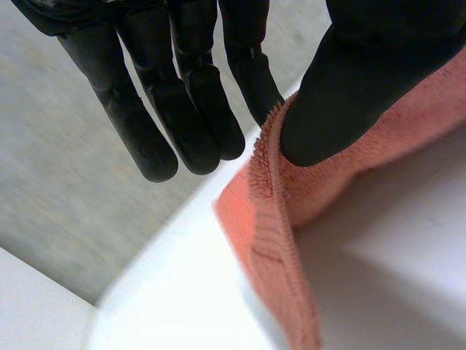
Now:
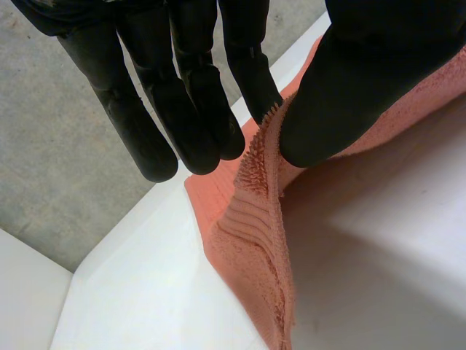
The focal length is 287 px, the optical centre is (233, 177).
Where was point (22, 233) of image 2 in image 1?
[45, 266]
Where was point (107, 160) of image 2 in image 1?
[129, 188]
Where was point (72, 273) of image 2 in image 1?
[94, 306]
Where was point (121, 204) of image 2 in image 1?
[144, 233]
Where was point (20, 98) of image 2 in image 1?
[45, 130]
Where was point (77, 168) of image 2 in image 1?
[100, 197]
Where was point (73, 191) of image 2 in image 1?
[96, 221]
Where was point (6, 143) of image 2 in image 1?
[30, 175]
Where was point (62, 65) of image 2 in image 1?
[85, 95]
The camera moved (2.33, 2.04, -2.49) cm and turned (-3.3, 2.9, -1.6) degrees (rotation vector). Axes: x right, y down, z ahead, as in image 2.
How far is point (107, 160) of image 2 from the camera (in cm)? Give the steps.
Match in image 1: (129, 188)
Lens distortion: small
Corrected for the turn = (129, 188) rotated by (3.3, -2.9, 1.6) degrees = (112, 168)
Parallax in y = 168 - 160 = 8 px, too small to triangulate
Depth by eye: about 63.4 cm
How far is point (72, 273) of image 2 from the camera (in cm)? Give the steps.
Match in image 1: (94, 306)
Lens distortion: small
Corrected for the turn = (94, 306) rotated by (3.3, -2.9, 1.6) degrees = (76, 286)
Parallax in y = 286 - 273 = 13 px
Pixels from centre = 286 - 177 = 109 px
Depth = (focal length * move down - pixels from centre * move ahead) / parallax = (287 * 2.04 - 109 * (-2.49)) / 13 = (585.48 - (-271.41)) / 13 = 856.89 / 13 = 65.9 cm
